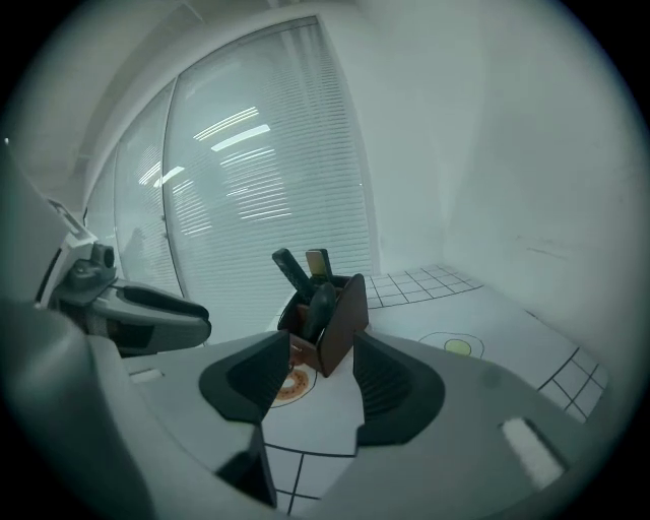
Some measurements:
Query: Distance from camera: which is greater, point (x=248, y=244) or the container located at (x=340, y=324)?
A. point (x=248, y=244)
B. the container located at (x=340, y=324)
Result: A.
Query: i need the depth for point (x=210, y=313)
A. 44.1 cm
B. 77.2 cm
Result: B.
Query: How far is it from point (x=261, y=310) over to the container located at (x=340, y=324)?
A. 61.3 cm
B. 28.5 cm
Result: A.
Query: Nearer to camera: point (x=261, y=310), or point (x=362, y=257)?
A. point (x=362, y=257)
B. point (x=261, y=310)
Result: A.
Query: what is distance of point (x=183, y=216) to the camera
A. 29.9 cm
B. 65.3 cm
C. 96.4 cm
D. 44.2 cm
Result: B.
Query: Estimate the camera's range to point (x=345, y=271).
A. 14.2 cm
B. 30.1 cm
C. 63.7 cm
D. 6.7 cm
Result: C.
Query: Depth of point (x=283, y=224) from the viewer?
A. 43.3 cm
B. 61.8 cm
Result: B.
